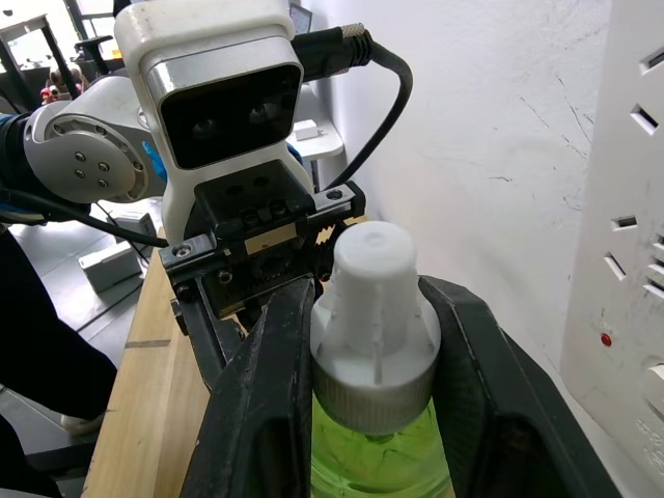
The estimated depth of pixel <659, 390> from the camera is 4.7 inches.
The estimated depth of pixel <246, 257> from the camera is 5.6 inches.
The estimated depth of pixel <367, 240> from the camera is 3.1 inches.
